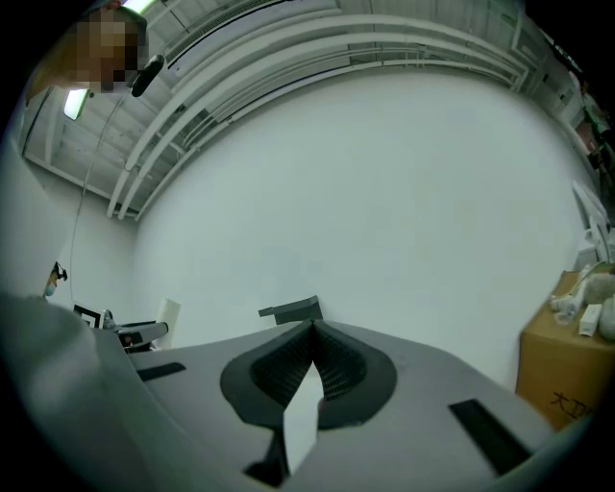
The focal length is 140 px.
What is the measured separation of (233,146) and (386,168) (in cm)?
104.1

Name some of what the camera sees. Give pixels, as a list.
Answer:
- holder (291, 310)

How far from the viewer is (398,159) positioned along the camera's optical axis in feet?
1.612

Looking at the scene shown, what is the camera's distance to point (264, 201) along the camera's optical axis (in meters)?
0.636

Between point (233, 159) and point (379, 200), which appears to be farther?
point (233, 159)

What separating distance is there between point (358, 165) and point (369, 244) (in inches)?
13.24

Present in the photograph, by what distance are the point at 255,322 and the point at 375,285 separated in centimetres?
47.2

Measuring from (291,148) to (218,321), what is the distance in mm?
944

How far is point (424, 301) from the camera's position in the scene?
0.368 meters

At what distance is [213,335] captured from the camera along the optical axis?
575mm

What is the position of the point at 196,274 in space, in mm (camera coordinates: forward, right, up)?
(692, -642, -157)

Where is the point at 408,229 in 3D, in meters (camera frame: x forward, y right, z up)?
(0.429, 0.332, 0.059)

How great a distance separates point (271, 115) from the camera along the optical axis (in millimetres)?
834

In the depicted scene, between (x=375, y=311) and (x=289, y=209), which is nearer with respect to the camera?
(x=375, y=311)

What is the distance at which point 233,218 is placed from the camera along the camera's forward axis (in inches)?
26.72

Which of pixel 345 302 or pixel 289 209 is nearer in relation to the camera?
pixel 345 302

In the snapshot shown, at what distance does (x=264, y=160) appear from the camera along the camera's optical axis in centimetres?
71.0

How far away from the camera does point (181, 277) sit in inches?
29.35
